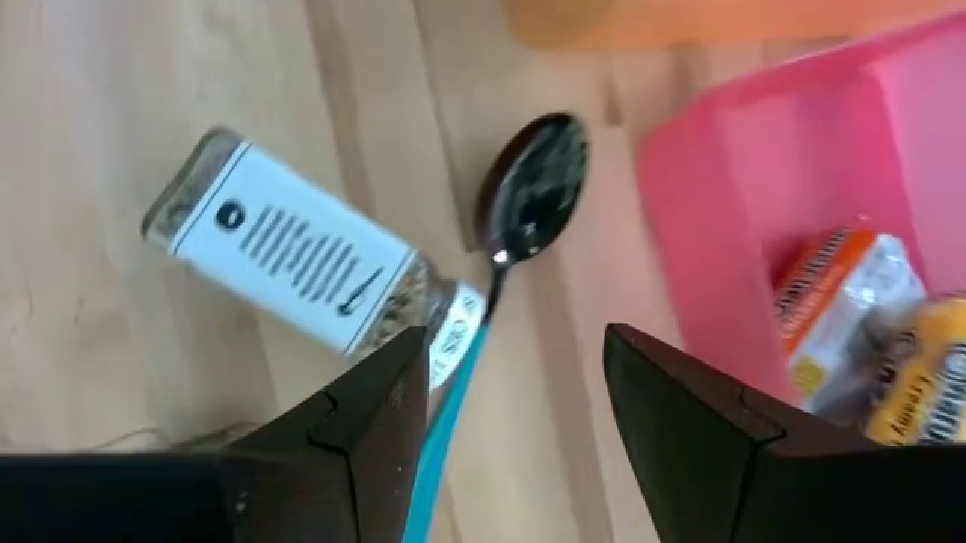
<question>Seen in the photo, is the seasoning jar positioned left or right of the orange bin seen at column 554, row 23?
(A) right (B) left</question>
<answer>(B) left</answer>
<question>In the image, is the orange bin seen at column 554, row 23 up or down from the seasoning jar?
(A) up (B) down</question>
<answer>(A) up</answer>
